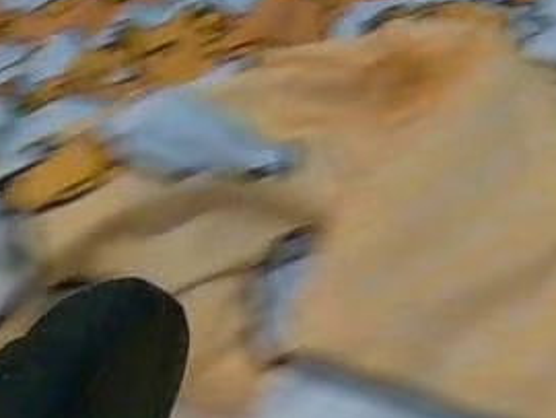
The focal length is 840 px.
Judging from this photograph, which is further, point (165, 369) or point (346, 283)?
point (346, 283)

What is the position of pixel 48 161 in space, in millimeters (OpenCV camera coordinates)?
(-116, -23, 453)

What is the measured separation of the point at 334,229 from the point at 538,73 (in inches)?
6.03

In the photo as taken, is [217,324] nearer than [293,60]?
Yes

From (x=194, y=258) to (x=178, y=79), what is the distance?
1.156 ft

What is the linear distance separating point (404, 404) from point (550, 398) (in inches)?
2.14

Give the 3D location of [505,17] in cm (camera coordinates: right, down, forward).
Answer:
(18.6, -15.6, 68.6)

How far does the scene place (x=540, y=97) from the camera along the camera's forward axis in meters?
0.421

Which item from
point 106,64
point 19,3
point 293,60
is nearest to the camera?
point 293,60

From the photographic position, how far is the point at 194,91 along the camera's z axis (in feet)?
1.790

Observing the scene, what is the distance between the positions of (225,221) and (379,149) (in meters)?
0.089

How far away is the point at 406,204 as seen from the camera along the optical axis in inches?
14.81

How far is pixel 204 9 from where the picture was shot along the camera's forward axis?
0.841 m

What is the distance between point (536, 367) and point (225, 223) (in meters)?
0.164

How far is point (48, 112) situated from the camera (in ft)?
2.226

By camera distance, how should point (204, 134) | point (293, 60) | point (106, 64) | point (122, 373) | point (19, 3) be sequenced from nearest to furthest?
1. point (122, 373)
2. point (204, 134)
3. point (293, 60)
4. point (106, 64)
5. point (19, 3)

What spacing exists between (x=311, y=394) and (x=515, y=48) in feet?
0.803

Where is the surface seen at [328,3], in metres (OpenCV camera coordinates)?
(0.047, -0.187, 0.790)

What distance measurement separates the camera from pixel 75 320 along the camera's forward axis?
89 mm

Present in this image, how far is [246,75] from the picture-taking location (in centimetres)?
54.6

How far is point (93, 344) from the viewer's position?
0.272 ft

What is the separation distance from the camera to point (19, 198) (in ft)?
1.411
